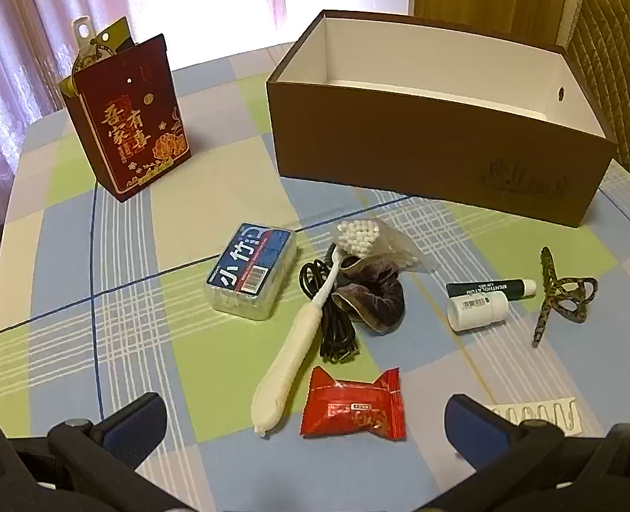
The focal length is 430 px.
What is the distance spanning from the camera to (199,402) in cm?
30.3

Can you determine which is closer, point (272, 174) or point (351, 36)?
point (272, 174)

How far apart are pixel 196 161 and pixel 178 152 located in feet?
0.083

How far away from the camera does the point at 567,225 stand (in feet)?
1.333

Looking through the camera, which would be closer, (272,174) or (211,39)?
(272,174)

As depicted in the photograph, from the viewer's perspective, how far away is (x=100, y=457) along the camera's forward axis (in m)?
0.073

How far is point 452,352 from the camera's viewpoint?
0.321m

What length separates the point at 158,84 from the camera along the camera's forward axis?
1.322 feet

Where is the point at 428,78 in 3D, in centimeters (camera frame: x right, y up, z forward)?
(16.4, 26.0, 56.9)

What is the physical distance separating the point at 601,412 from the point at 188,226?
425mm

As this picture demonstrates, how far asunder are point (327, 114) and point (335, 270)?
152 mm

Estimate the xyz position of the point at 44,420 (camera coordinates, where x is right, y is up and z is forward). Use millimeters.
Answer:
(-230, -134, 289)

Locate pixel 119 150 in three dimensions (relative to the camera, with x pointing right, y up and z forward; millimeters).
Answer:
(-207, 116, 413)

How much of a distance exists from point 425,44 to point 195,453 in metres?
0.559

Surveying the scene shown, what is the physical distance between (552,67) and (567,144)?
0.243m

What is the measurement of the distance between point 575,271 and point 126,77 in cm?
48.3

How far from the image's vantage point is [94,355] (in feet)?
1.088

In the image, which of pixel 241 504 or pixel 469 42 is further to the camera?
pixel 469 42

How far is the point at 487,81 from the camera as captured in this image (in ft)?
1.779

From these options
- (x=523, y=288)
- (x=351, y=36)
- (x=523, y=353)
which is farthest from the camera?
(x=351, y=36)

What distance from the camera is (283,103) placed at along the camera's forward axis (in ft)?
1.286

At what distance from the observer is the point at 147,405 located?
0.120 meters

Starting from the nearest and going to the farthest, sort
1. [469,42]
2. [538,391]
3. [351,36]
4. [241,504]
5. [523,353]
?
[241,504], [538,391], [523,353], [469,42], [351,36]
